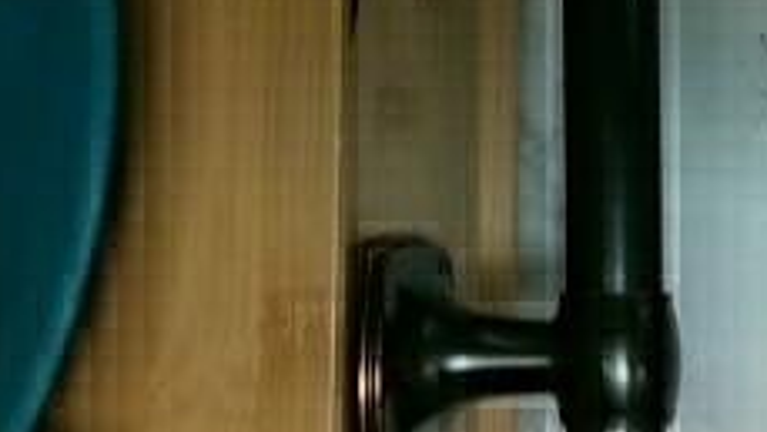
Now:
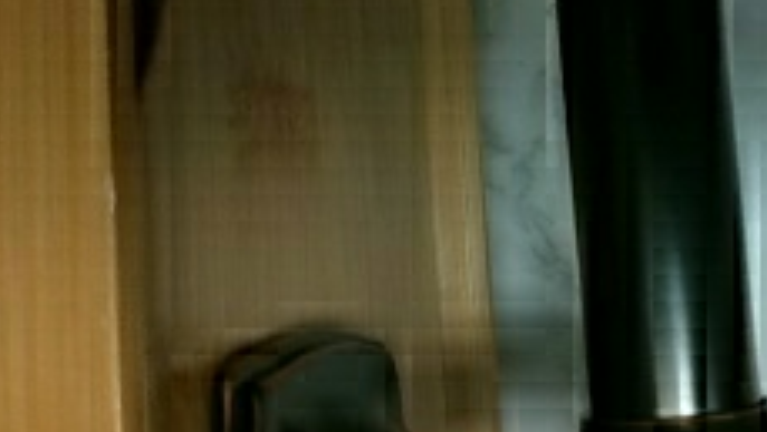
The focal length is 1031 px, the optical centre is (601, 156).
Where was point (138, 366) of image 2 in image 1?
[343, 227]
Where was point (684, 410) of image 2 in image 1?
[617, 290]
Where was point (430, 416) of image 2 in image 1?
[470, 306]
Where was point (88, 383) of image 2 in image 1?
[321, 232]
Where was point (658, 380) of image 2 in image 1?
[606, 269]
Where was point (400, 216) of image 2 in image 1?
[460, 173]
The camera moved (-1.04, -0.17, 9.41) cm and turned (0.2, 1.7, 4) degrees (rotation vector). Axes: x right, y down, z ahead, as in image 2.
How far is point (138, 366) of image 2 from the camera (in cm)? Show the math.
Match in image 1: (343, 227)
Lens distortion: small
Without the rotation = (343, 227) rotated by (-0.2, -1.7, -4) degrees = (316, 250)
Disparity in x = 316 - 138 = 178 px
Pixels from centre = 316 - 601 = -285 px
Depth = (focal length · move right - pixels from centre · move ahead) / disparity = (1031 · (-1.04) - (-285) · 9.41) / 178 = (-1072.24 - (-2681.85)) / 178 = 1609.61 / 178 = 9.0 cm
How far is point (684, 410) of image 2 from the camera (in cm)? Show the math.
Match in image 1: (617, 290)
Lens distortion: small
Without the rotation = (617, 290) rotated by (-0.2, -1.7, -4) degrees = (596, 293)
Disparity in y = 293 - 410 = -117 px
Pixels from centre = 293 - 156 = 137 px
Depth = (focal length · move down - pixels from centre · move ahead) / disparity = (1031 · (-0.17) - 137 · 9.41) / (-117) = (-175.27 - 1289.17) / (-117) = -1464.44 / (-117) = 12.5 cm
